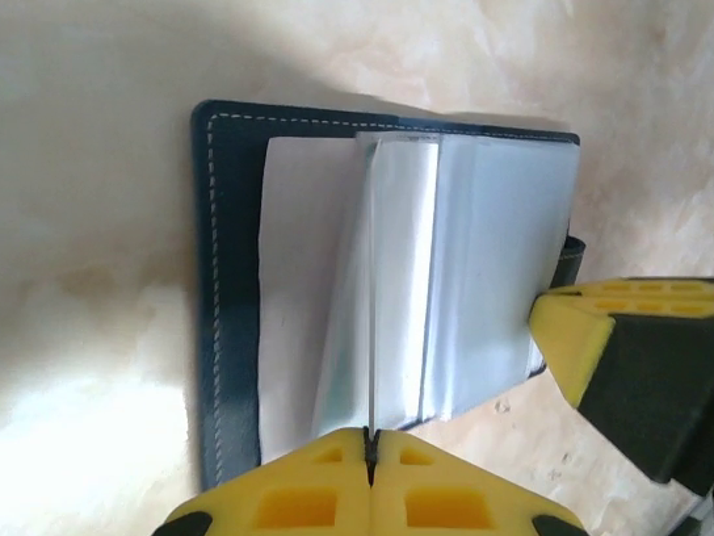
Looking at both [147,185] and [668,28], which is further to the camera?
[668,28]

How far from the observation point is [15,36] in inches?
3.69

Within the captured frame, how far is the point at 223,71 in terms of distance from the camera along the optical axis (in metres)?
0.118

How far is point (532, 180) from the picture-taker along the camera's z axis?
0.182 m

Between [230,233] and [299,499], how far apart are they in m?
0.069

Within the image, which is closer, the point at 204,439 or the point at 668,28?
the point at 204,439

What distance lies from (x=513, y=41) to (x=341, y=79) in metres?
0.077

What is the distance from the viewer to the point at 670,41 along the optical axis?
0.827 ft

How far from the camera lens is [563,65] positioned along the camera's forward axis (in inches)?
7.87

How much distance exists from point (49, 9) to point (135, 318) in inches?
2.49

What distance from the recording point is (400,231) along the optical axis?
0.149 m

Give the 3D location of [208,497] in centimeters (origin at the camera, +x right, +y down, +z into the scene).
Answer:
(-2.0, 3.0, 6.8)

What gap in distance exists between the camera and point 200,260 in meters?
0.122

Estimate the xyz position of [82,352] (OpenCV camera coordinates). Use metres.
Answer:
(-0.059, 0.018, 0.111)

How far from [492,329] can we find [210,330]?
0.344 ft

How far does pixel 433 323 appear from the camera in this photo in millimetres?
166

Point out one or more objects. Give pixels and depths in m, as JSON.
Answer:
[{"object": "table", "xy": [75, 410], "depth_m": 0.113}, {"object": "card holder", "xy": [226, 292], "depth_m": 0.125}]

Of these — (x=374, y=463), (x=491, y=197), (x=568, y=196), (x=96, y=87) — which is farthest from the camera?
(x=568, y=196)
